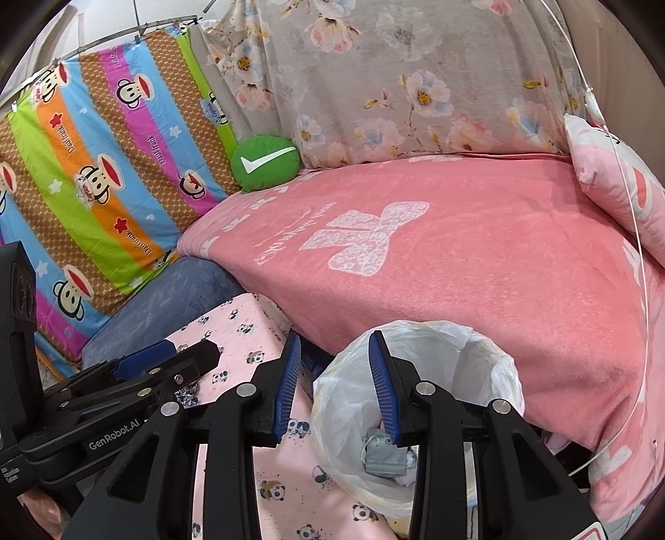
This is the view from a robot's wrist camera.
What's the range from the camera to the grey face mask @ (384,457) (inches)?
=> About 14 in
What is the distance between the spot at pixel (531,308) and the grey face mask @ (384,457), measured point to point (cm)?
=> About 32 cm
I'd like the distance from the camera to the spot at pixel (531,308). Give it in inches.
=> About 10 in
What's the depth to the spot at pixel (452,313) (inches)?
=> About 12 in
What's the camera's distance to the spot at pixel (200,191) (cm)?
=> About 103 cm
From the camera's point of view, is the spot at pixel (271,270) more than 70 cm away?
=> No
